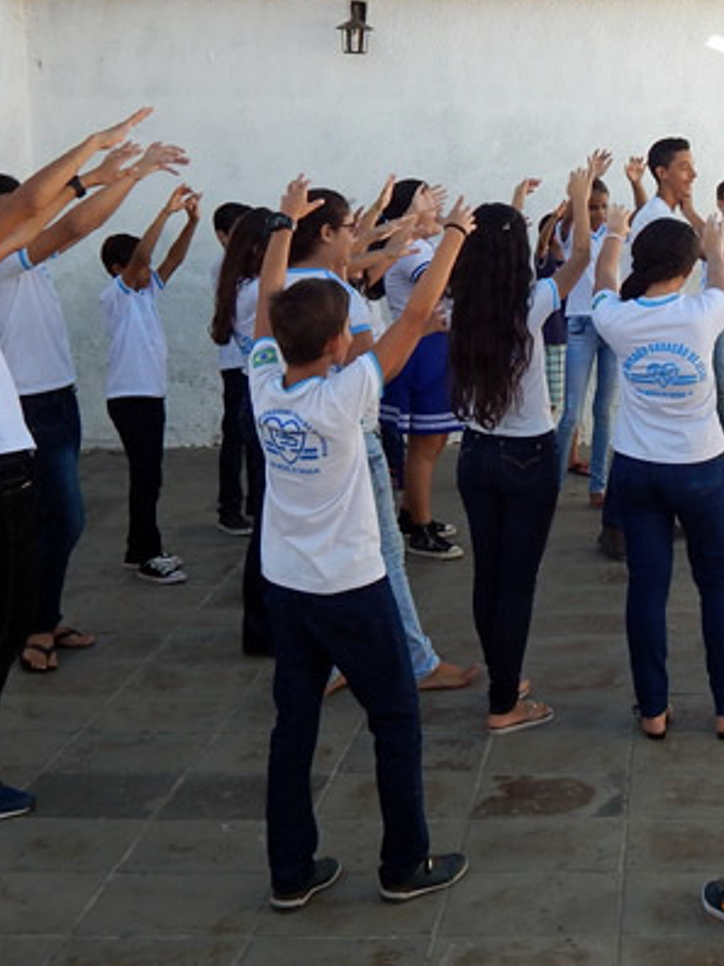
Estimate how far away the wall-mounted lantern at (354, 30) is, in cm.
1075.0
